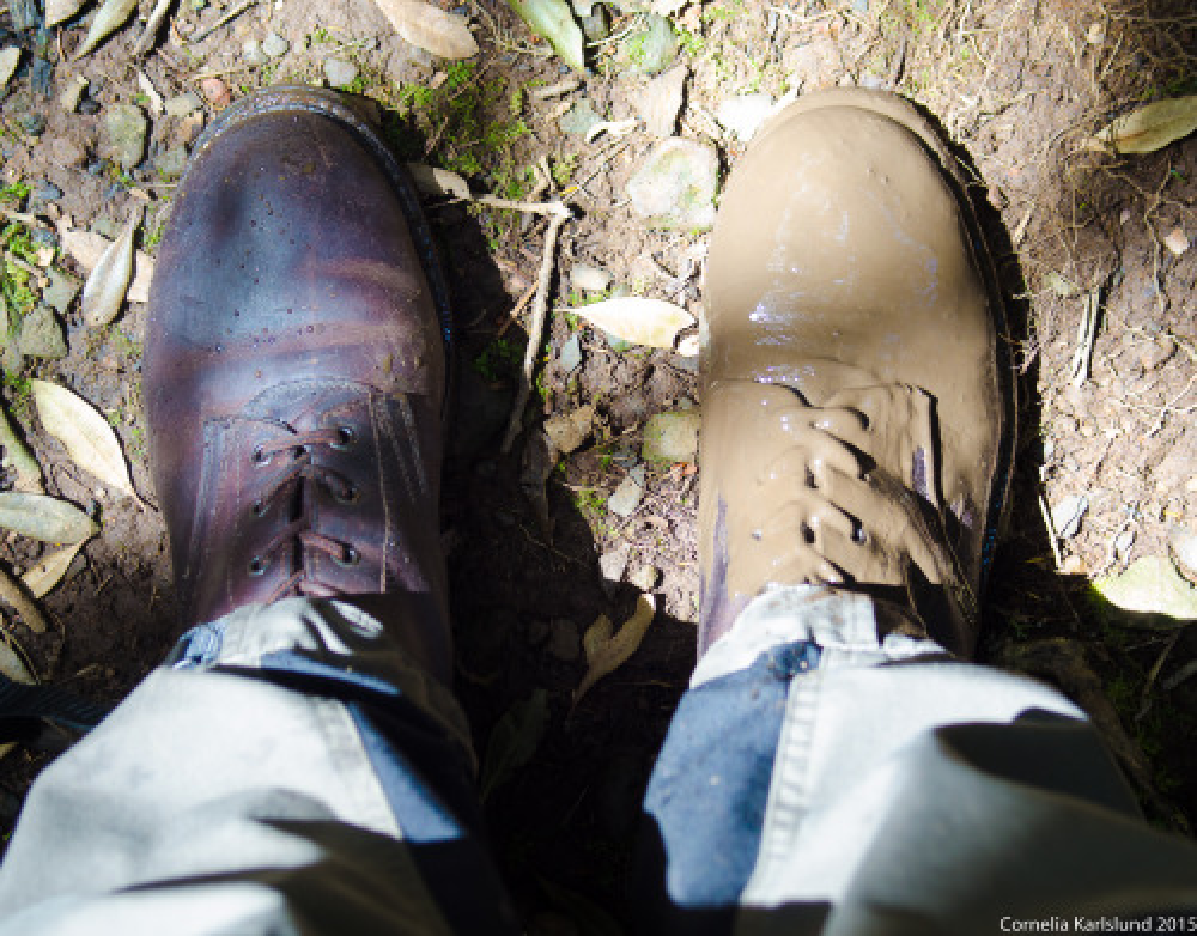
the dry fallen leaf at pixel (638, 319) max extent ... 1.9 inches
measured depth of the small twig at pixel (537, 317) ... 20.9 inches
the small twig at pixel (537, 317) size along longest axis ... 3.9 inches
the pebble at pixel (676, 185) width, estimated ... 1.4 inches
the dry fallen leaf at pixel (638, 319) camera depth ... 20.8 inches
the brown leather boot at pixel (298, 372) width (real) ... 4.4 inches
